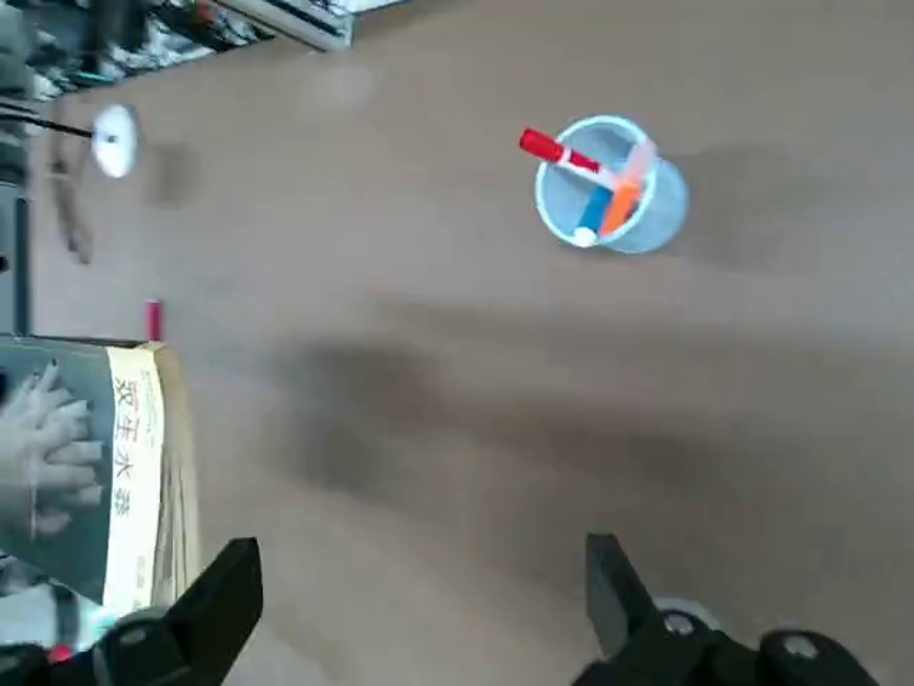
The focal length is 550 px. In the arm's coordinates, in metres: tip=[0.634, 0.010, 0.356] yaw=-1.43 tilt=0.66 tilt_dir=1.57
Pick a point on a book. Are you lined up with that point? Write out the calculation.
Book: pixel (87, 470)
Where the gripper would land if it went straight down: (721, 402)
Gap right in the picture ≈ -0.339 m
Gap up in the picture ≈ -0.038 m
Picture right, in the arm's axes = (cos(yaw), sin(yaw)) = (cos(-1.43), sin(-1.43)) = (0.140, -0.990)
Picture up, in the arm's axes = (-sin(yaw), cos(yaw)) = (0.990, 0.140)
Move = gap right × picture right + gap up × picture up = -0.339 × (0.140, -0.990) + (-0.038) × (0.990, 0.140) = (-0.085, 0.330) m
New position = tip + move = (0.634, 0.010) + (-0.085, 0.330) = (0.549, 0.340) m
Length of the move = √((-0.085)² + 0.330²) = 0.341 m
Lined up (within 0.02 m)? 0.341 ≥ 0.02, so no
